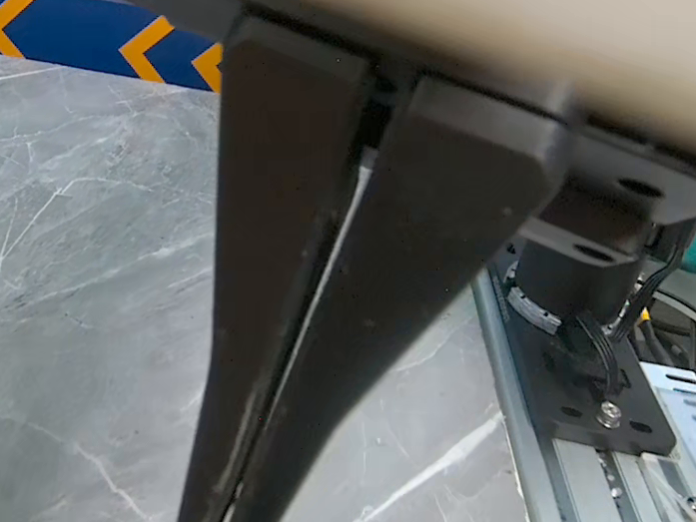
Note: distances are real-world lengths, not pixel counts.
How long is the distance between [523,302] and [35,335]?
0.952ft

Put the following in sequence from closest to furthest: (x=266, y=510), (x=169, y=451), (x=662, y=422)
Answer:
(x=266, y=510)
(x=169, y=451)
(x=662, y=422)

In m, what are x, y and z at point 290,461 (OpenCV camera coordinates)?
(-0.010, 0.027, 0.102)

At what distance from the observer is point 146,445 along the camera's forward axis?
0.314 m

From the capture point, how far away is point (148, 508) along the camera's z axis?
291mm

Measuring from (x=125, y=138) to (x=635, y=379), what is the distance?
0.393 metres

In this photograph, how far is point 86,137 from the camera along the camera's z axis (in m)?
0.522

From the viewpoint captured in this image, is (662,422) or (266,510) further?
(662,422)

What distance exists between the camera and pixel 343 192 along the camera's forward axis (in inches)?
3.77

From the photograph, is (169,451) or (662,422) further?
(662,422)

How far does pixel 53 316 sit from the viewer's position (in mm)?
361

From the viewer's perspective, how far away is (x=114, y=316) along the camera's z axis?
0.374 m

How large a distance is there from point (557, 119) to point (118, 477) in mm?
268

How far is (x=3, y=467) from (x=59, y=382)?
0.052m

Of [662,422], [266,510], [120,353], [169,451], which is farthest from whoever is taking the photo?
[662,422]

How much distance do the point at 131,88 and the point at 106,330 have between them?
322mm

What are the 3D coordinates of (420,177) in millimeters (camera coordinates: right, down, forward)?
(8, -10, 90)

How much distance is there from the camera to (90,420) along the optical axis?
316mm

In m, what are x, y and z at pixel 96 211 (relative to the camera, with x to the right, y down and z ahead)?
(-0.179, -0.033, 0.446)

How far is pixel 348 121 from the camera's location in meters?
0.089

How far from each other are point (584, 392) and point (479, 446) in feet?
0.252

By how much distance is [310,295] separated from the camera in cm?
10.2
